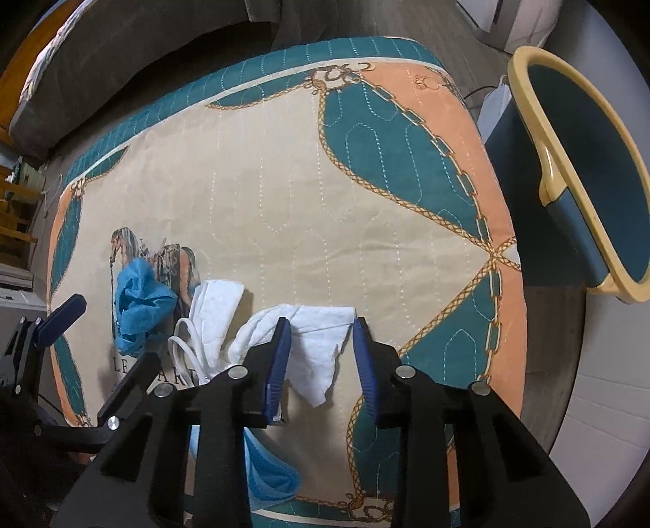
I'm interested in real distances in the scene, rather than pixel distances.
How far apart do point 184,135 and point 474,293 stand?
0.238 metres

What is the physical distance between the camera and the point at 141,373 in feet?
0.318

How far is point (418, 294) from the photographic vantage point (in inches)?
4.66

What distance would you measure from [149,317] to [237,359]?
5.8 cm

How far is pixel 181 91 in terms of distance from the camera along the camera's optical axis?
0.570 feet

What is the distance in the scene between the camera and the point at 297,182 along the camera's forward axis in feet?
0.470

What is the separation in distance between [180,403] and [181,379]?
0.094 metres

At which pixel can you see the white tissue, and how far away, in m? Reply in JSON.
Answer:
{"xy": [315, 345], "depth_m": 0.123}

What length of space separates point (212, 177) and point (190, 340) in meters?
0.112

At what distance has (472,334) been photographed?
10.8 centimetres

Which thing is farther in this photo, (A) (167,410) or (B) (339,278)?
(B) (339,278)

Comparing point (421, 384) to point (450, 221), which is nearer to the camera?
point (421, 384)

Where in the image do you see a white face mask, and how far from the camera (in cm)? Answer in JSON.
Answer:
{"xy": [210, 312], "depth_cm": 12.7}

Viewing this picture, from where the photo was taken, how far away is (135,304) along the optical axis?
4.60 inches

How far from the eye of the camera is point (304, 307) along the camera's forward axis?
0.130 m

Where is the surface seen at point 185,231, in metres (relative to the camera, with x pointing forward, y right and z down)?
(0.155, -0.095, -0.024)

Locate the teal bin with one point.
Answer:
(541, 138)

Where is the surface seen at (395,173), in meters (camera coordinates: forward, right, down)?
(0.131, 0.042, -0.052)

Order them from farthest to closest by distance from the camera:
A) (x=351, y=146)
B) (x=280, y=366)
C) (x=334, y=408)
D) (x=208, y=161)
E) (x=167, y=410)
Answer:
(x=208, y=161) → (x=351, y=146) → (x=334, y=408) → (x=280, y=366) → (x=167, y=410)

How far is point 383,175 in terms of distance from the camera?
0.433 feet

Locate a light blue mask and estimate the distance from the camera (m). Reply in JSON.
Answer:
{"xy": [267, 474], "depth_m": 0.101}
